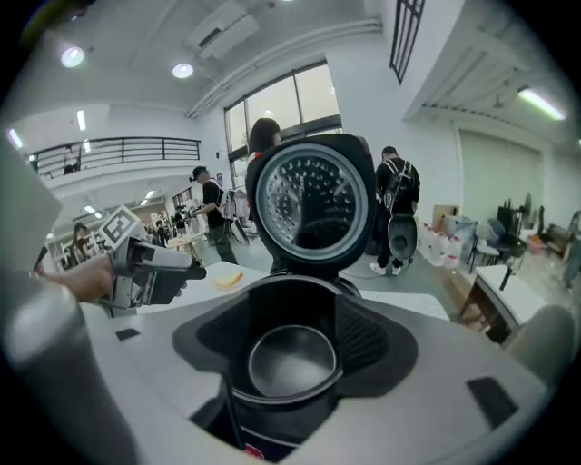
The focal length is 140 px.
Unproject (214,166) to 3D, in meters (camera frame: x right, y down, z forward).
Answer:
(-2.650, -2.167, 4.127)

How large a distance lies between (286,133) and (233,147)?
2.01 metres

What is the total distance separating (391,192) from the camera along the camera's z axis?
1.13 m

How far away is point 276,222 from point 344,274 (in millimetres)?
1713

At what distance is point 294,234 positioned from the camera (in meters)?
0.30

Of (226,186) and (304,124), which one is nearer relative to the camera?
(304,124)

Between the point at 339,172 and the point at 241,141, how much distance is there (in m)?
4.71

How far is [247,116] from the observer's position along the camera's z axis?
335.9cm

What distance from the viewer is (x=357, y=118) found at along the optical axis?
2.12 metres

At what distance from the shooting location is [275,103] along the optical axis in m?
2.92

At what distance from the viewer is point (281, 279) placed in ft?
0.93

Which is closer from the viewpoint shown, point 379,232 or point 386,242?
point 386,242

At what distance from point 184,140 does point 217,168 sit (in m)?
1.71

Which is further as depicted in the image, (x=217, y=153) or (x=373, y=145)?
(x=217, y=153)

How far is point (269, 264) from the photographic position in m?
2.55

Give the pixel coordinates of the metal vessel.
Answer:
(293, 361)

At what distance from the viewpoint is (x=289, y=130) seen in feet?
9.77

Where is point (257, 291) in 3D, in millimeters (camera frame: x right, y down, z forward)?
(-74, 137, 278)
